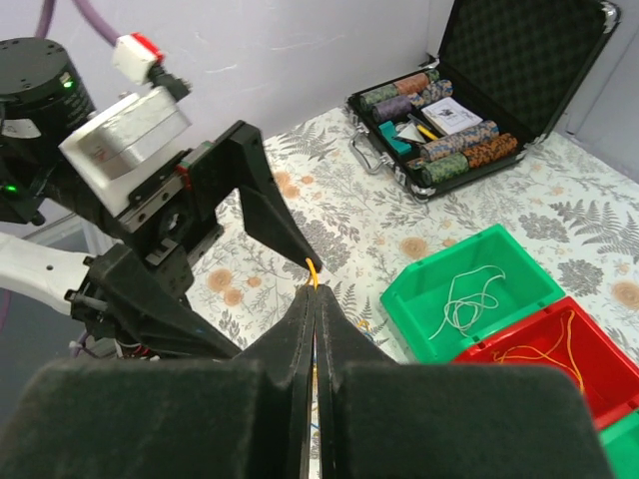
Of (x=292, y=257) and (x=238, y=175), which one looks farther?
(x=292, y=257)

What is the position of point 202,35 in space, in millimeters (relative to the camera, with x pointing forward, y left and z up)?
(646, 195, 346)

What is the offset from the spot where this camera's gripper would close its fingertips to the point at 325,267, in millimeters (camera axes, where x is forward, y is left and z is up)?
(451, -11, -18)

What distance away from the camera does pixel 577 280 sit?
0.538 metres

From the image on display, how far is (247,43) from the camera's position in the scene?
69.3 centimetres

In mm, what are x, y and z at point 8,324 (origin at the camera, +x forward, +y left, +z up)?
(611, 491, -128)

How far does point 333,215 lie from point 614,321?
16.42 inches

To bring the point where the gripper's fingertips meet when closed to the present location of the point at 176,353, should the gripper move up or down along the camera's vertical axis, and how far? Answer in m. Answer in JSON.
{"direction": "down", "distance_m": 0.055}

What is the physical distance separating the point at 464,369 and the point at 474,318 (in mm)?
530

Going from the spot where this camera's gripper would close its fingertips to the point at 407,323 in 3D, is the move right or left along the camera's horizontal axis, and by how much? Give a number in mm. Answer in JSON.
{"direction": "right", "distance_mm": 111}

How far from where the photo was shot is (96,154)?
0.192 meters

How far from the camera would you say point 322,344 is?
89 millimetres

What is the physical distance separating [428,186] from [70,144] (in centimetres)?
52.9

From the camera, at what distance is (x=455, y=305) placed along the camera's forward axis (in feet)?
1.746

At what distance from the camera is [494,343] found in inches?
16.76

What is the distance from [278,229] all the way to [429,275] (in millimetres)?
286

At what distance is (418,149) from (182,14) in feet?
1.450

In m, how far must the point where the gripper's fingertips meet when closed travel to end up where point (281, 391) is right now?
0.107

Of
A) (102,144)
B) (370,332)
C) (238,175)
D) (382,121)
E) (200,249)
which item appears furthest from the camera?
(382,121)

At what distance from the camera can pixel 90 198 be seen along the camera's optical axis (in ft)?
0.852

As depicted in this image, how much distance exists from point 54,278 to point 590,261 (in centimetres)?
69.3

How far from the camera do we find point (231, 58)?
2.287ft

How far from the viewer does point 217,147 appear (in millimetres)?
253

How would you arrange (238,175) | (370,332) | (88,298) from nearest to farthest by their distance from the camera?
1. (238,175)
2. (88,298)
3. (370,332)

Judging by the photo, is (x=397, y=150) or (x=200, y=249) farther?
(x=397, y=150)

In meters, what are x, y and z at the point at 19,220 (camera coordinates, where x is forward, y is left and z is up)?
(0.286, 0.221, 0.018)

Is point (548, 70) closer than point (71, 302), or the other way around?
point (71, 302)
